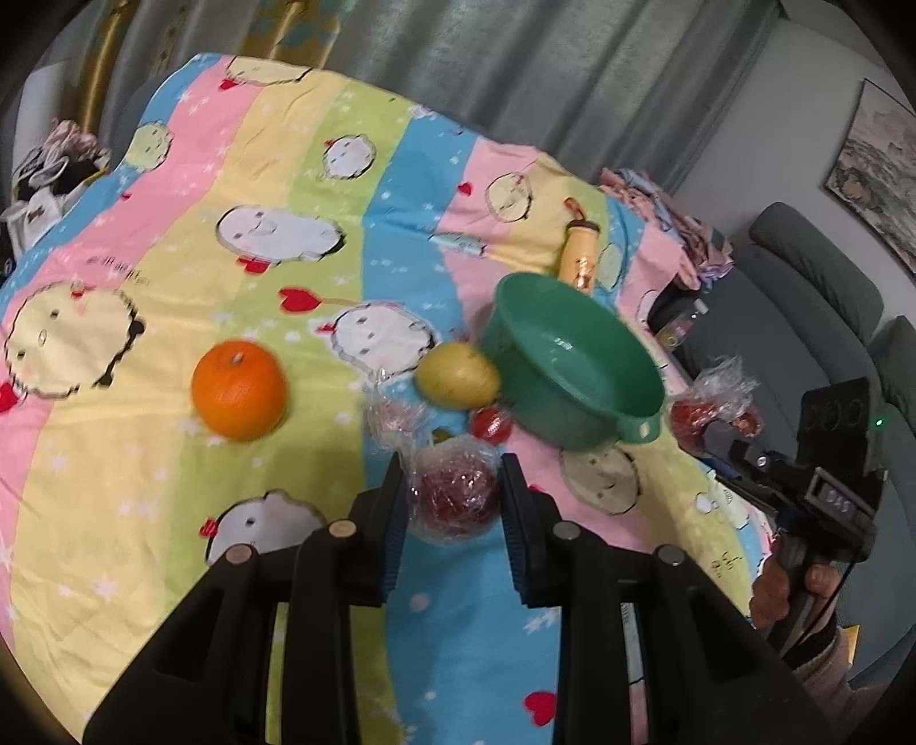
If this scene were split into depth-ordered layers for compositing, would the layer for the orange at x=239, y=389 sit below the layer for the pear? no
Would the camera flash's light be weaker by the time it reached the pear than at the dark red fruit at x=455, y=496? yes
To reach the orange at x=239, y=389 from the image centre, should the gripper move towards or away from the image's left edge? towards
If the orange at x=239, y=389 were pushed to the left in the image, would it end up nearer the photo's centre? no
